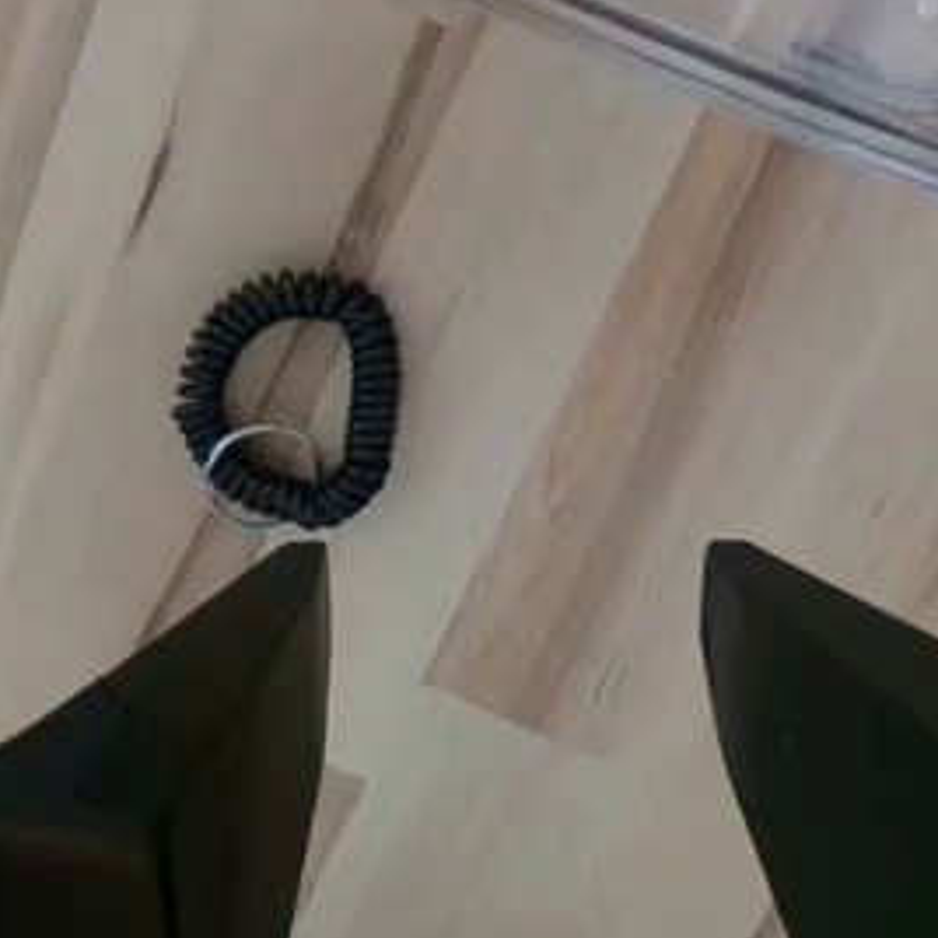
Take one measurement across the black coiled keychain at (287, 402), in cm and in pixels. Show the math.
Actual size ≈ 4.4 cm
Edge pixels: (180, 402), (397, 402)
Size in the image = 397 - 180 = 217 px
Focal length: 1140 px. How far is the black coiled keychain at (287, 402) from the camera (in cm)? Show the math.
Distance = focal length × actual size / size in the image = 1140 × 4.4 / 217 = 23.1 cm
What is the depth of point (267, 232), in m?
0.227
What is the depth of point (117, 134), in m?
0.225
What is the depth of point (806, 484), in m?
0.226
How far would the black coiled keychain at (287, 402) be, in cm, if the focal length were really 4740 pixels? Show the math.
Distance = focal length × actual size / size in the image = 4740 × 4.4 / 217 = 96.1 cm
